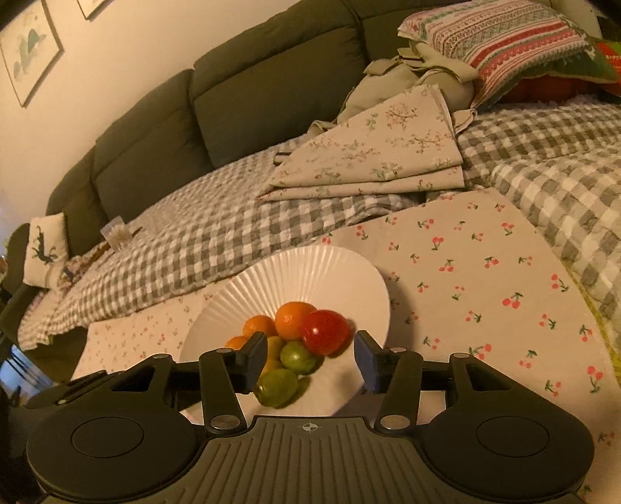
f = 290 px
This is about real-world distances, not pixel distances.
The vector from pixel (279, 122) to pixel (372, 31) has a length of 16 inches.
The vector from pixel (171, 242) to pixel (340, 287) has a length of 14 inches.
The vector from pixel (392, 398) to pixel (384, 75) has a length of 27 inches.
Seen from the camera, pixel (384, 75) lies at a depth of 21 inches.
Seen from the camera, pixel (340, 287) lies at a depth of 11 inches.
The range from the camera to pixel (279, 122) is 30 inches.
